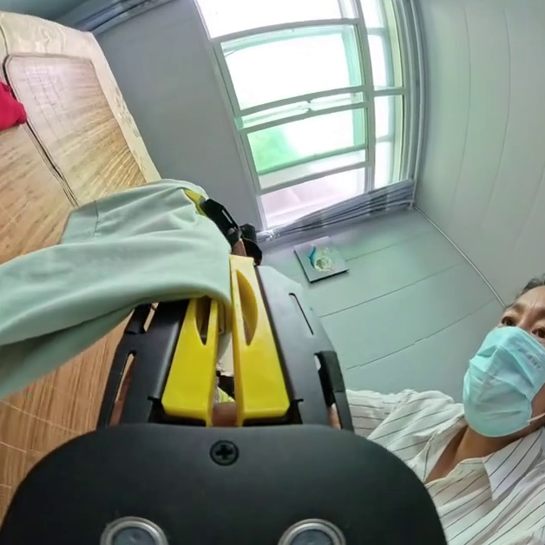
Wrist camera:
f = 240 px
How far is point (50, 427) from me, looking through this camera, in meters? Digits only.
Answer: 0.30
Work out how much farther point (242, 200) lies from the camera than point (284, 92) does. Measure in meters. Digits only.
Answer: 0.66
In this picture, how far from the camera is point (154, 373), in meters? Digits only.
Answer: 0.06
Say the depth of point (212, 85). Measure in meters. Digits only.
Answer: 1.84
